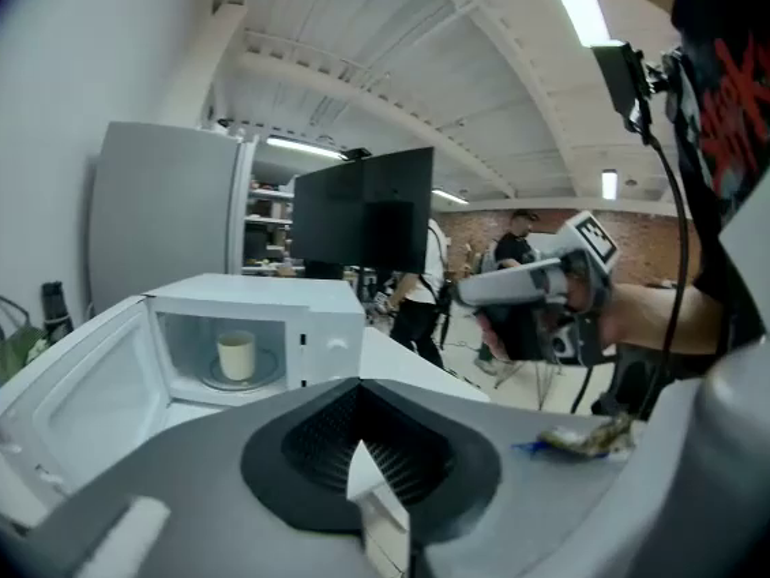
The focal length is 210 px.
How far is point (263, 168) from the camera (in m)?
3.270
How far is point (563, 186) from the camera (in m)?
3.218
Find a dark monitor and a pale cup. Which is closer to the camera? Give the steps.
Dark monitor: at (365, 213), depth ≈ 128.9 cm
Pale cup: at (235, 353), depth ≈ 37.5 cm
Compare the depths: 37.5 < 128.9
Closer to the camera: pale cup
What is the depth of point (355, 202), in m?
1.324
